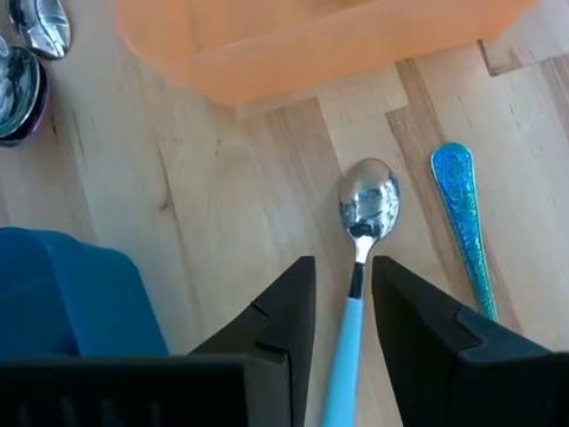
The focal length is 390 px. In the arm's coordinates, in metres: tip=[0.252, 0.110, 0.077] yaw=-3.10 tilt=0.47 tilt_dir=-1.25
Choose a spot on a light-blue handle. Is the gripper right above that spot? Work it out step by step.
Light-blue handle: at (343, 380)
Going straight down, the gripper lands at: (361, 264)
Offset right in the image ~ -0.009 m
Offset up in the image ~ -0.055 m
Image right, in the arm's axes = (cos(yaw), sin(yaw)) = (cos(-3.10), sin(-3.10)) = (-0.999, -0.042)
Image up, in the arm's axes = (-sin(yaw), cos(yaw)) = (0.042, -0.999)
Move = offset right * image right + offset up * image up = -0.009 * (-0.999, -0.042) + (-0.055) * (0.042, -0.999) = (0.007, 0.055) m
Goal = tip + move = (0.252, 0.110) + (0.007, 0.055) = (0.259, 0.165) m
Length of the move = sqrt(0.007**2 + 0.055**2) = 0.055 m
Lined up (within 0.02 m)? 0.055 >= 0.02, so no
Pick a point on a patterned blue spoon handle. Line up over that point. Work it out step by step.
Patterned blue spoon handle: at (453, 158)
Going straight down, the gripper lands at: (361, 264)
Offset right in the image ~ 0.045 m
Offset up in the image ~ 0.052 m
Image right, in the arm's axes = (cos(yaw), sin(yaw)) = (cos(-3.10), sin(-3.10)) = (-0.999, -0.042)
Image up, in the arm's axes = (-sin(yaw), cos(yaw)) = (0.042, -0.999)
Move = offset right * image right + offset up * image up = 0.045 * (-0.999, -0.042) + 0.052 * (0.042, -0.999) = (-0.043, -0.054) m
Goal = tip + move = (0.252, 0.110) + (-0.043, -0.054) = (0.209, 0.056) m
Length of the move = sqrt((-0.043)**2 + (-0.054)**2) = 0.069 m
Lined up to begin with (within 0.02 m)? 0.069 >= 0.02, so no
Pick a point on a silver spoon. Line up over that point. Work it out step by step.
Silver spoon: at (369, 187)
Going straight down, the gripper lands at: (361, 264)
Offset right in the image ~ 0.004 m
Offset up in the image ~ 0.038 m
Image right, in the arm's axes = (cos(yaw), sin(yaw)) = (cos(-3.10), sin(-3.10)) = (-0.999, -0.042)
Image up, in the arm's axes = (-sin(yaw), cos(yaw)) = (0.042, -0.999)
Move = offset right * image right + offset up * image up = 0.004 * (-0.999, -0.042) + 0.038 * (0.042, -0.999) = (-0.002, -0.038) m
Goal = tip + move = (0.252, 0.110) + (-0.002, -0.038) = (0.250, 0.072) m
Length of the move = sqrt((-0.002)**2 + (-0.038)**2) = 0.038 m
Lined up to begin with (within 0.02 m)? 0.038 >= 0.02, so no
